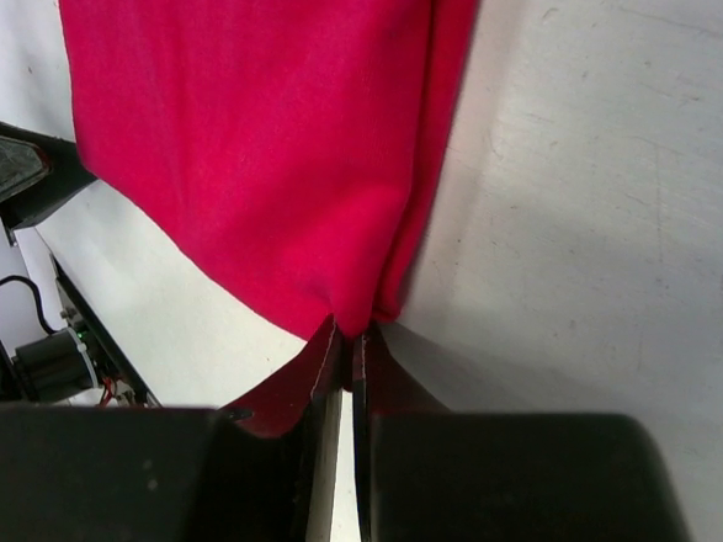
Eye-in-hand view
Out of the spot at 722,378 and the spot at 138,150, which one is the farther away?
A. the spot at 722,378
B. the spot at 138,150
B.
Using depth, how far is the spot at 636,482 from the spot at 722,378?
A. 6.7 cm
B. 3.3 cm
A.
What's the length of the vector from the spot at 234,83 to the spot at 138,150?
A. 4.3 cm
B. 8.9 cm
B.
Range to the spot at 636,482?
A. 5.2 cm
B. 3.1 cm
B.
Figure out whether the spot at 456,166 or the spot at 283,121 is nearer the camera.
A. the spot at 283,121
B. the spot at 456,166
B.
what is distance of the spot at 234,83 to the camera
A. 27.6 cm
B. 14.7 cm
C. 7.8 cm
B.
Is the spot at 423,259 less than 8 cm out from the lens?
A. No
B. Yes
A.
